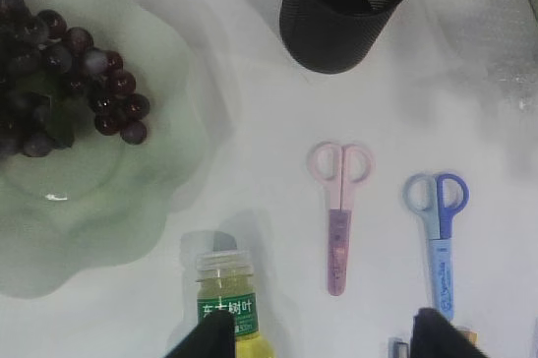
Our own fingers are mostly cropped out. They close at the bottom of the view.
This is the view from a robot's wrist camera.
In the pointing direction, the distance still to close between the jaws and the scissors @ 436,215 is 0.274 m.
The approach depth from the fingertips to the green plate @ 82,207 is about 0.235 m.
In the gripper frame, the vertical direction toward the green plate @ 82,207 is down.
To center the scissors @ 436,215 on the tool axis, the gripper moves 0.096 m to the right and 0.072 m down.
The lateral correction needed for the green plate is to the left.
